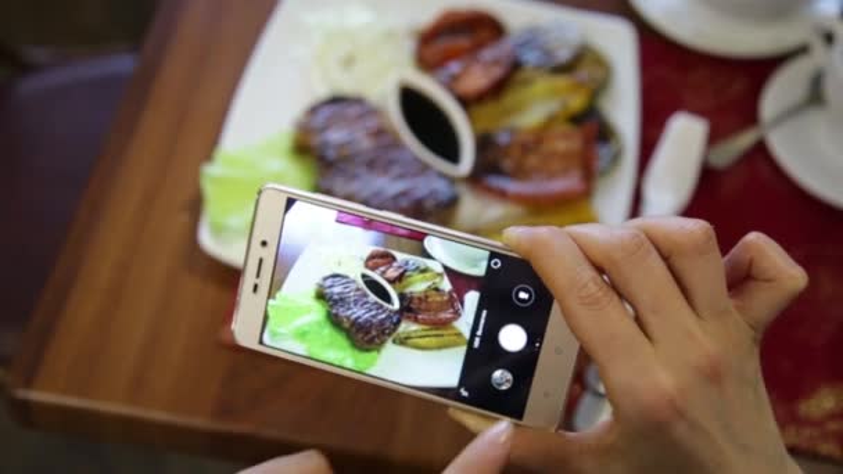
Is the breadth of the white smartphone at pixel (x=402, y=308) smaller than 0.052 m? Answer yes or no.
no
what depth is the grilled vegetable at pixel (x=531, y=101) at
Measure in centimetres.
~66.9 cm
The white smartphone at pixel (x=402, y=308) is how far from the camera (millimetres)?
~520 mm
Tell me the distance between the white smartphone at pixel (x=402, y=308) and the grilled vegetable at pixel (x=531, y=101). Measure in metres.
~0.196 m
